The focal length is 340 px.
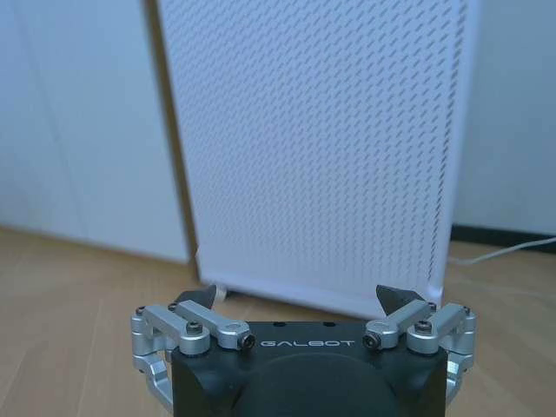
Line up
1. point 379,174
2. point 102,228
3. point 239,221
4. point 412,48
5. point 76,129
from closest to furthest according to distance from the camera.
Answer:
1. point 412,48
2. point 379,174
3. point 239,221
4. point 76,129
5. point 102,228

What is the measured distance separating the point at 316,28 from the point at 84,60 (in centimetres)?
58.4

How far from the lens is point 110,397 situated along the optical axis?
2.015 ft

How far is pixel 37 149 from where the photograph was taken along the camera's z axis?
999mm

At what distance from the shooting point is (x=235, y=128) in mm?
660

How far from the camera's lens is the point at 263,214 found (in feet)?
2.33

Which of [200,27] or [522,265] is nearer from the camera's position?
[200,27]

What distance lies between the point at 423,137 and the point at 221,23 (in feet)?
1.29

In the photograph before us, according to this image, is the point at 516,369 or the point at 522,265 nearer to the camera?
the point at 516,369

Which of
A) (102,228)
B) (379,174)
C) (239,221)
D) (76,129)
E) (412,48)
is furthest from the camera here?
(102,228)

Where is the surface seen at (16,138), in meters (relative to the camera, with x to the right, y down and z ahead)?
(-0.792, -0.229, 1.017)

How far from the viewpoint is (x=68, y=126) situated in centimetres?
90.8

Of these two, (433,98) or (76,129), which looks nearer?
(433,98)

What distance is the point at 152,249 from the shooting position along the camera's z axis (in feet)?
3.15

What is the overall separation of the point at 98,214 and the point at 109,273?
178 mm

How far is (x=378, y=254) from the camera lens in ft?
2.08

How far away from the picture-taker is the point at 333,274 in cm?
69.5

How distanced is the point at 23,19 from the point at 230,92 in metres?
0.62

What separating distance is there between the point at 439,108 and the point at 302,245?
0.35 metres

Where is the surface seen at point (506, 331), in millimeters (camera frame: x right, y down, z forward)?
(481, 248, 719)

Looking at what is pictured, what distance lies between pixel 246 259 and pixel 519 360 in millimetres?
579

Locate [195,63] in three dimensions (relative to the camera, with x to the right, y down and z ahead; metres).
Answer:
(-0.159, -0.286, 0.644)

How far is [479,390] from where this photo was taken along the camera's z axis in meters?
0.59
